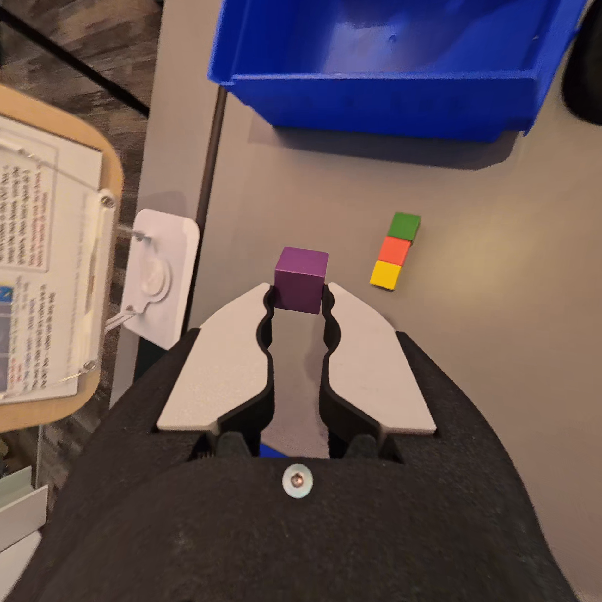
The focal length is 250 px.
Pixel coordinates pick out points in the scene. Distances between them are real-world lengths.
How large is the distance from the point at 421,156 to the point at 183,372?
1.014ft

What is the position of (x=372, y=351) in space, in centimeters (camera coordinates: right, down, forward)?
(2.4, 1.7, 8.6)

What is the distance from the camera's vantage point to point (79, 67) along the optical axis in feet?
2.059

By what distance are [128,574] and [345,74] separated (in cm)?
28.2

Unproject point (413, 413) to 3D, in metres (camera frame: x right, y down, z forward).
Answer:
(0.029, 0.029, 0.066)

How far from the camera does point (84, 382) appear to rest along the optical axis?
1.027 feet

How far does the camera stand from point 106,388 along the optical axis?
5.977ft

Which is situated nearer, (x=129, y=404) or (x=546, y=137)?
(x=129, y=404)

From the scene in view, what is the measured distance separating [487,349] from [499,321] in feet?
0.097

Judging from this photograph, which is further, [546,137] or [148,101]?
[148,101]

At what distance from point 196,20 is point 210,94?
0.126 meters

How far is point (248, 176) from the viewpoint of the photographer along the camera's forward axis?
366 millimetres

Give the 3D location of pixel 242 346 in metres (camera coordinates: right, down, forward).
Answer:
(-0.020, 0.016, 0.086)

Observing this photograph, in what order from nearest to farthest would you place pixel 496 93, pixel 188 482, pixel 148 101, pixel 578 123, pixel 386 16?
pixel 188 482 → pixel 496 93 → pixel 578 123 → pixel 386 16 → pixel 148 101

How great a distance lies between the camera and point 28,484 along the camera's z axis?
2418mm

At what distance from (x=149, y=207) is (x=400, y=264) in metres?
0.446

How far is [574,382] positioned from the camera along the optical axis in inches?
8.82

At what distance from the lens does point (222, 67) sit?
268 millimetres

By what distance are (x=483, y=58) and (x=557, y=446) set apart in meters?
0.367

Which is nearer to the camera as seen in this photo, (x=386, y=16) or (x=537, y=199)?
(x=537, y=199)

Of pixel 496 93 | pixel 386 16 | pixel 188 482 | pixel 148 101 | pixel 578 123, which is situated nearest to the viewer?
pixel 188 482

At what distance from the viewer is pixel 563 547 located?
229 millimetres

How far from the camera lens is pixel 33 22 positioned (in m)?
2.112
